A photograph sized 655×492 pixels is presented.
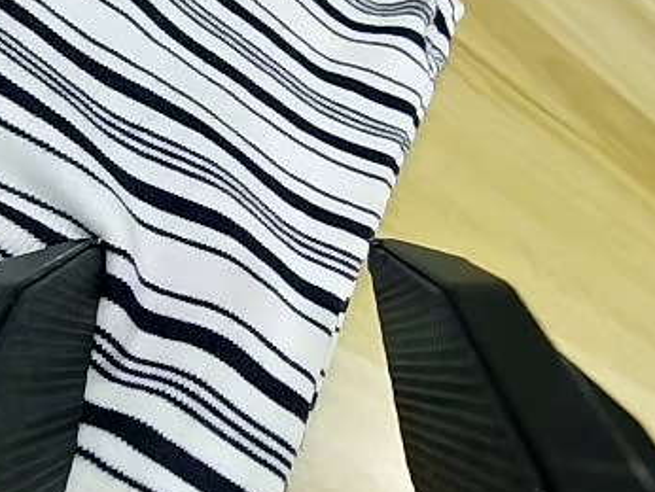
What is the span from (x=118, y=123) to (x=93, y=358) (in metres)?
0.045

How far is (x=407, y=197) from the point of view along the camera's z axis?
0.463 ft

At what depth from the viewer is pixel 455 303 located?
7.2cm

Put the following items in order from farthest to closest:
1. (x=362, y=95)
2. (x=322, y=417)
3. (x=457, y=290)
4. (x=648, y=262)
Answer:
1. (x=648, y=262)
2. (x=362, y=95)
3. (x=322, y=417)
4. (x=457, y=290)

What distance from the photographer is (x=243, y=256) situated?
0.111 metres

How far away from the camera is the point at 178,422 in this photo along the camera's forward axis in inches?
3.69

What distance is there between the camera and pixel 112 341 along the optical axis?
0.094 metres

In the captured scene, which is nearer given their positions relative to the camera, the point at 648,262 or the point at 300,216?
the point at 300,216

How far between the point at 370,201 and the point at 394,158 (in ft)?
0.051

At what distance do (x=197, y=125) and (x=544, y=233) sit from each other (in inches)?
3.98

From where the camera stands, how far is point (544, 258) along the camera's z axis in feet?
0.535

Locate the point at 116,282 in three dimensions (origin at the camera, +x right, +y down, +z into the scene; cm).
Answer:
(-3.7, 0.7, 9.7)

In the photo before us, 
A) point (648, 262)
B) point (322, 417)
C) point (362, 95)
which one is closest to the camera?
point (322, 417)

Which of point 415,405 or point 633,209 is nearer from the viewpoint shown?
point 415,405

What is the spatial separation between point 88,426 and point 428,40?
132 millimetres

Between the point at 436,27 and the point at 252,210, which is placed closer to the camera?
the point at 252,210

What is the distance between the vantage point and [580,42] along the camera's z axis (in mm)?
214

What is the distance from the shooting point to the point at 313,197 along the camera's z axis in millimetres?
127

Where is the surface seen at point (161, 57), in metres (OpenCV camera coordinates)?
(-0.035, -0.040, 0.117)

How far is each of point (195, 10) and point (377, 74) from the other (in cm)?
5.0

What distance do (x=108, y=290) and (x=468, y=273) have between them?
59mm

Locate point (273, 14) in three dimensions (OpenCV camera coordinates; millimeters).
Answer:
(-13, -58, 140)

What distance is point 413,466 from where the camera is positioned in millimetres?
92
